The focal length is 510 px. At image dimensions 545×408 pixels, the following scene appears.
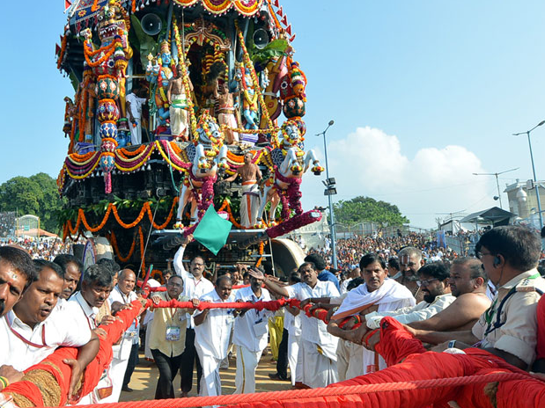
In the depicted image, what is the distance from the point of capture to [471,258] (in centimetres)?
391

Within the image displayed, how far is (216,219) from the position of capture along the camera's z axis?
11995 mm

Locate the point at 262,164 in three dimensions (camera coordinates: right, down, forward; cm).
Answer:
(-40, -138, 1797)

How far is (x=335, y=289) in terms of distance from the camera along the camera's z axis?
8.32m

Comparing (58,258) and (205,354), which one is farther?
(205,354)

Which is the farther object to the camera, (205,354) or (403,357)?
(205,354)

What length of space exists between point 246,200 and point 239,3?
23.5 feet

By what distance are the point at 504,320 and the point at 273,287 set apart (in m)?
4.93

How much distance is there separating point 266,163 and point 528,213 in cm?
2684

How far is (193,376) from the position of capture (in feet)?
30.2

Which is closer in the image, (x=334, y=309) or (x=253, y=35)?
(x=334, y=309)

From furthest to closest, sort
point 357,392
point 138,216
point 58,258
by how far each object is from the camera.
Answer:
1. point 138,216
2. point 58,258
3. point 357,392

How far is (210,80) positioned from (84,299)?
1456 centimetres

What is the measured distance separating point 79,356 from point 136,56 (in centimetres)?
1703

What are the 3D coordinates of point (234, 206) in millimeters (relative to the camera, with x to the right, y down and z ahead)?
(-1288, 66, 16575)

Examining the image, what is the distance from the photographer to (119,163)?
16.2 meters

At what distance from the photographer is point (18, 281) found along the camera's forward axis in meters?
2.81

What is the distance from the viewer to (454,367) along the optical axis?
236cm

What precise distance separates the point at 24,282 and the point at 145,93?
16306 mm

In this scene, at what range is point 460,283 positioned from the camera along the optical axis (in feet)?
13.0

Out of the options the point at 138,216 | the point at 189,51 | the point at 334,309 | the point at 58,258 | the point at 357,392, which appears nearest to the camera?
the point at 357,392

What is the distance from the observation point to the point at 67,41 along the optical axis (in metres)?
18.5

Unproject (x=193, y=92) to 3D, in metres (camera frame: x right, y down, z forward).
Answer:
(-2.85, -3.94, 17.90)
